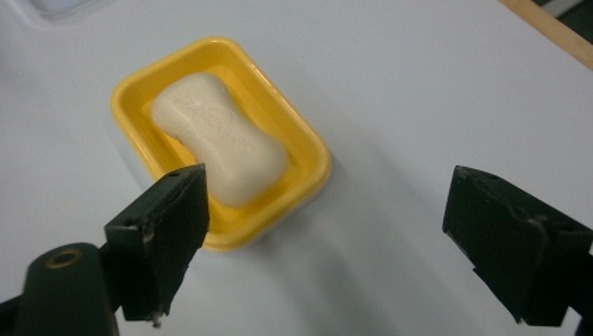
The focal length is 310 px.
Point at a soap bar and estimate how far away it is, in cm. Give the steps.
Location: (196, 115)
Edges: (168, 87), (265, 188)
Apparent size = sqrt((265 - 168)^2 + (188 - 87)^2) = 140 px
True size ≈ 8.7 cm
Depth = focal length * true size / apparent size = 310 * 8.7 / 140 = 19.3 cm
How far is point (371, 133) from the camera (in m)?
0.230
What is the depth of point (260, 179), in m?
0.171
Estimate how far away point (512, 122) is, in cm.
24.2
